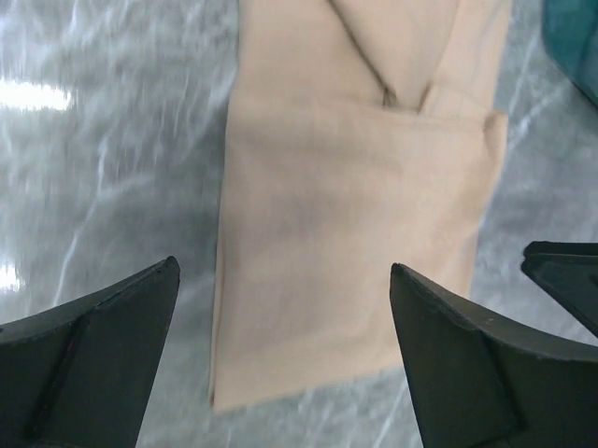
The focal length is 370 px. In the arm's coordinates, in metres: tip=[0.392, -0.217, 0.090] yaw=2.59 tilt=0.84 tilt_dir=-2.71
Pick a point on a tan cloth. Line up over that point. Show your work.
Tan cloth: at (346, 186)
Going straight down, the gripper lands at: (220, 232)
Offset right in the picture ≈ 0.088 m
Offset up in the picture ≈ 0.023 m
Picture right, in the arm's axes = (cos(yaw), sin(yaw)) = (cos(2.59), sin(2.59)) = (-0.852, 0.524)
Picture up, in the arm's axes = (-sin(yaw), cos(yaw)) = (-0.524, -0.852)
Move = offset right × picture right + offset up × picture up = 0.088 × (-0.852, 0.524) + 0.023 × (-0.524, -0.852) = (-0.087, 0.027) m
New position = tip + move = (0.392, -0.217) + (-0.087, 0.027) = (0.305, -0.190) m
Distance to move = √((-0.087)² + 0.027²) = 0.091 m
Lined up already (within 0.02 m)? 0.091 ≥ 0.02, so no
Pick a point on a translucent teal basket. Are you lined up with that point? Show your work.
Translucent teal basket: at (570, 21)
Going straight down, the gripper lands at: (220, 232)
Offset right in the picture ≈ 0.313 m
Offset up in the picture ≈ 0.159 m
Picture right, in the arm's axes = (cos(yaw), sin(yaw)) = (cos(2.59), sin(2.59)) = (-0.852, 0.524)
Picture up, in the arm's axes = (-sin(yaw), cos(yaw)) = (-0.524, -0.852)
Move = offset right × picture right + offset up × picture up = 0.313 × (-0.852, 0.524) + 0.159 × (-0.524, -0.852) = (-0.350, 0.029) m
New position = tip + move = (0.392, -0.217) + (-0.350, 0.029) = (0.042, -0.188) m
Distance to move = √((-0.350)² + 0.029²) = 0.351 m
Lined up (within 0.02 m)? 0.351 ≥ 0.02, so no
